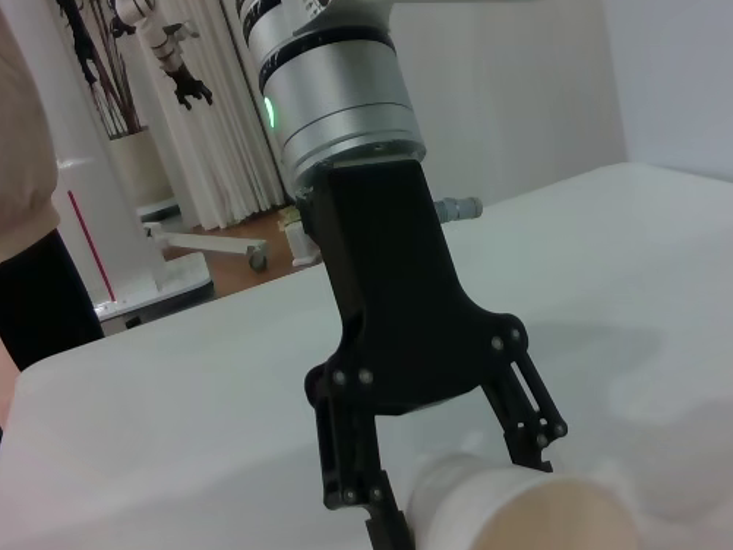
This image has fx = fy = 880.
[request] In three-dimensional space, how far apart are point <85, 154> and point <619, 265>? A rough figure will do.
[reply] 2525 millimetres
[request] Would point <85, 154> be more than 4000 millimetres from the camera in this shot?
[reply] no
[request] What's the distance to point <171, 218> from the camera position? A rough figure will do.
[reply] 5339 millimetres
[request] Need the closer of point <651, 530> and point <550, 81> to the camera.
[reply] point <651, 530>
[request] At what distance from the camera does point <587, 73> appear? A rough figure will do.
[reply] 1136 millimetres
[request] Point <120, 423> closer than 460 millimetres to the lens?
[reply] no
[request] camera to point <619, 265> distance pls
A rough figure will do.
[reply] 642 millimetres
